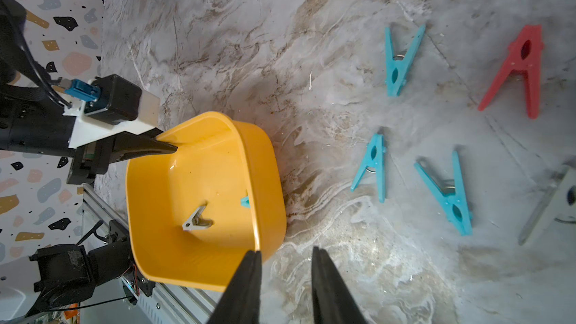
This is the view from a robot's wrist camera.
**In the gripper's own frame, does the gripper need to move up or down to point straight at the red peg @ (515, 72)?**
up

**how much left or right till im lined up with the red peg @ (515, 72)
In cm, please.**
15.3cm right

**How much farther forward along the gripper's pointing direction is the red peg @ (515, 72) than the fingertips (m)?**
around 0.094m

